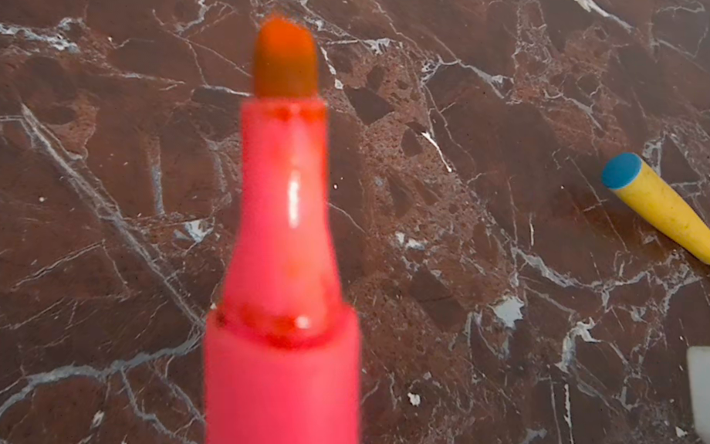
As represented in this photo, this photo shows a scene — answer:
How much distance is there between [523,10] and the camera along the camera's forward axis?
0.41 metres

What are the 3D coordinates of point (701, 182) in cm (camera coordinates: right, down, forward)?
(26.1, -3.2, 43.9)

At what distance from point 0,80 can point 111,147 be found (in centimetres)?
5.5

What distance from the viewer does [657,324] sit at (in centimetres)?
35.6

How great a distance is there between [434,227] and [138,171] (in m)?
0.16

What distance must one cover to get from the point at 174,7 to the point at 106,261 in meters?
0.14

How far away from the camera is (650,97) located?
451mm

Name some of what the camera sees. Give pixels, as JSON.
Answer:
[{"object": "red-pink pen", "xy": [283, 378]}]

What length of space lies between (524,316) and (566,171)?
111mm

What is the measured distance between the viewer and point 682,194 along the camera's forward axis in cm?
42.1

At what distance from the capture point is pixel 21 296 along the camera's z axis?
18.9cm

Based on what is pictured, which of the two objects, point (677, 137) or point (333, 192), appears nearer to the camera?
point (333, 192)

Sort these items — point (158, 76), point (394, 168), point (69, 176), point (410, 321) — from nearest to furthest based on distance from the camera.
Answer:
point (69, 176)
point (158, 76)
point (410, 321)
point (394, 168)

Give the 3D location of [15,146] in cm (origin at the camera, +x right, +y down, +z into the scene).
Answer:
(-14.5, -3.0, 20.2)

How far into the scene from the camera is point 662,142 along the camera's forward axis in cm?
43.4

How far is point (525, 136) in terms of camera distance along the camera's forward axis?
0.36 metres

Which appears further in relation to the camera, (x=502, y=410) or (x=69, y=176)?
(x=502, y=410)

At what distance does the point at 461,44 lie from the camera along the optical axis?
36.4 centimetres
